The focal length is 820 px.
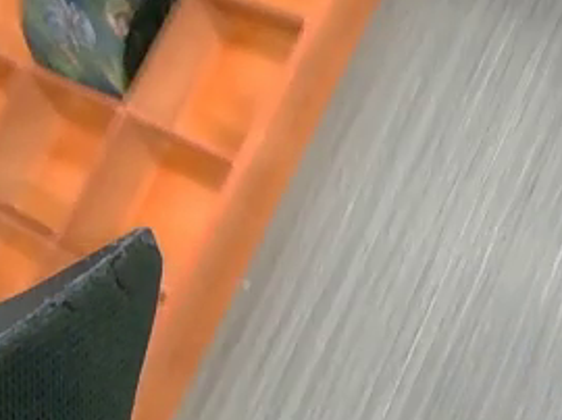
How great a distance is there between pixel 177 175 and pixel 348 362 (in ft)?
0.507

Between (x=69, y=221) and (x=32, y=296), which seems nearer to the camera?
(x=32, y=296)

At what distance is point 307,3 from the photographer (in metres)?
0.485

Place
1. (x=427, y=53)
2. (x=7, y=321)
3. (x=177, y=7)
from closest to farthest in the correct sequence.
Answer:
(x=7, y=321)
(x=427, y=53)
(x=177, y=7)

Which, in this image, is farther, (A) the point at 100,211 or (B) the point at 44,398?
(A) the point at 100,211

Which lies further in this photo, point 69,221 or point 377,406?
point 69,221

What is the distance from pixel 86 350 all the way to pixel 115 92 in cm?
39.1

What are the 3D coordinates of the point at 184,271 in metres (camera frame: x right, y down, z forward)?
(-0.047, 0.031, 0.436)

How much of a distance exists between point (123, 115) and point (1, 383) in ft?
1.311

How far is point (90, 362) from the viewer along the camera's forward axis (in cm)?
12.4

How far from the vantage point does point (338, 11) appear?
0.450m

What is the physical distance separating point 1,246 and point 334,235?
0.223m

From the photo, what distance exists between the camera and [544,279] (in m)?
0.395

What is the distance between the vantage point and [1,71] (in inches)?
22.48

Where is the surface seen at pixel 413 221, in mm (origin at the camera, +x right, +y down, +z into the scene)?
(71, 6, 434)

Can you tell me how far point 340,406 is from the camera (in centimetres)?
42.8

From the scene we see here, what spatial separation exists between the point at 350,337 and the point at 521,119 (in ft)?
0.480

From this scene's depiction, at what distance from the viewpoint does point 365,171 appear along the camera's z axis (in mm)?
453

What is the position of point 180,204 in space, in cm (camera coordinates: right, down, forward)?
(-5.6, -0.4, 49.6)

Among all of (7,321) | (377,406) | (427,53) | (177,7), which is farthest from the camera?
(177,7)

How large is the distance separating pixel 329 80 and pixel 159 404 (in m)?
0.198

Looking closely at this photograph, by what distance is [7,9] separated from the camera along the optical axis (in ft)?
1.891

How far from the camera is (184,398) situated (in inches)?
18.43
